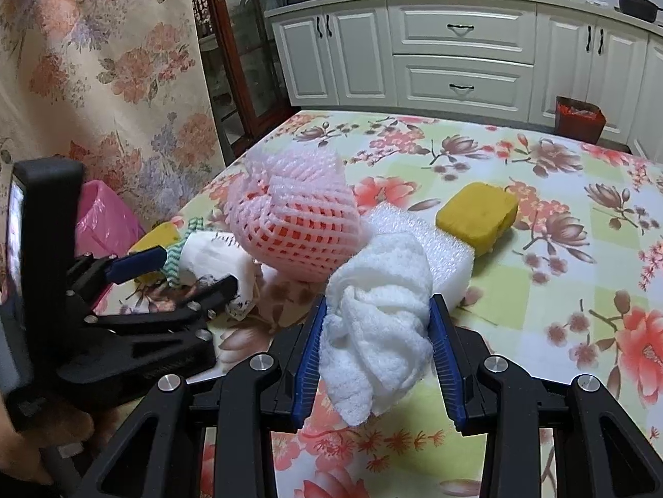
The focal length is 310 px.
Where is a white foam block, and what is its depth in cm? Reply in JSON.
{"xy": [450, 257], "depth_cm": 19.1}
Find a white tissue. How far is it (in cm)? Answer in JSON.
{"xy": [374, 344], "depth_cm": 10.0}
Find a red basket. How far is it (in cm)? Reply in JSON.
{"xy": [580, 121], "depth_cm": 113.4}
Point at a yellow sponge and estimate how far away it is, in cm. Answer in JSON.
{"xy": [481, 211], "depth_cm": 24.0}
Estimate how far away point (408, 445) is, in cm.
15.2
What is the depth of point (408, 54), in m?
1.458
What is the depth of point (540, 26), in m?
1.086
